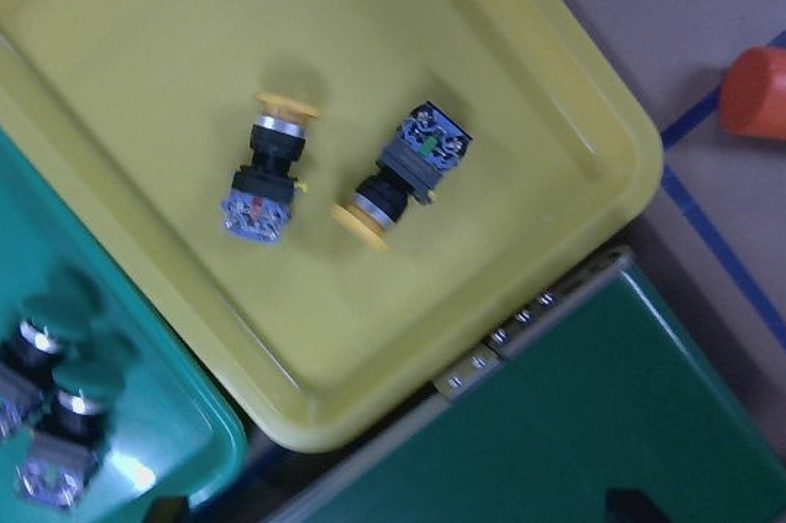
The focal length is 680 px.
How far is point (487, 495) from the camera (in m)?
0.33
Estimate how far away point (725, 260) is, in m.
0.39
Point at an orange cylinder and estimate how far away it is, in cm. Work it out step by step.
Position in the image: (764, 91)
Opposite edges: (763, 47), (763, 136)
Apparent size = 136 - 47 = 89 px
Real size ≈ 4.6 cm
Distance from the camera = focal length * real size / apparent size = 680 * 4.6 / 89 = 35.1 cm
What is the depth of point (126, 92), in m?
0.37
